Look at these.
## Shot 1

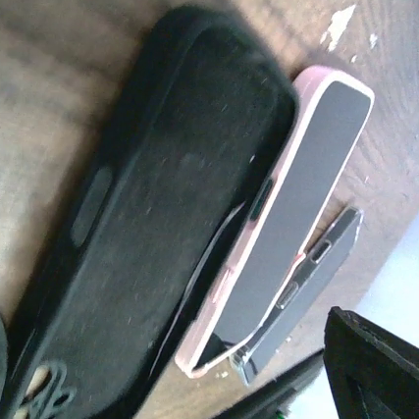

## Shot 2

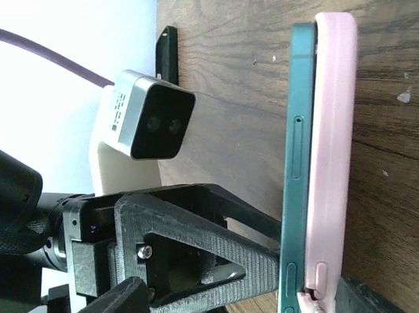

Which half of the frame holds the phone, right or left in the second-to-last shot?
right
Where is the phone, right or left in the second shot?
right
